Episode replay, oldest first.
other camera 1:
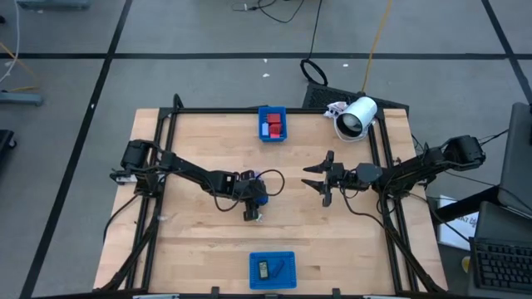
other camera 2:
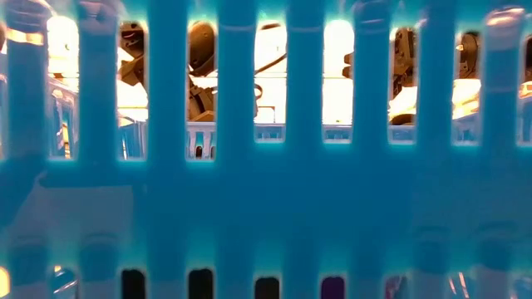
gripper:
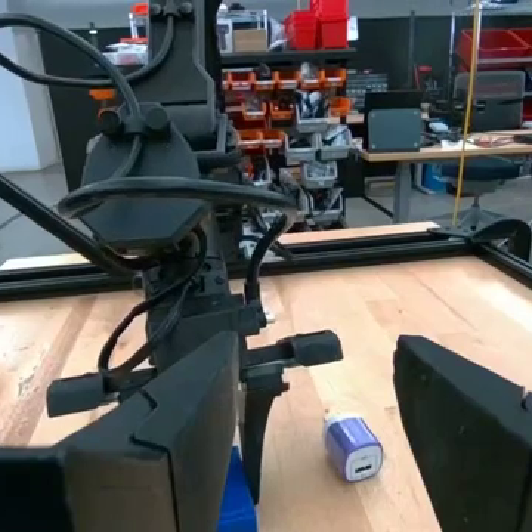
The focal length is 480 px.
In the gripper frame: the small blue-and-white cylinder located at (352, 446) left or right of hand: Right.
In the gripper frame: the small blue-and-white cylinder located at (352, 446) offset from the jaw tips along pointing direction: 15 centimetres.
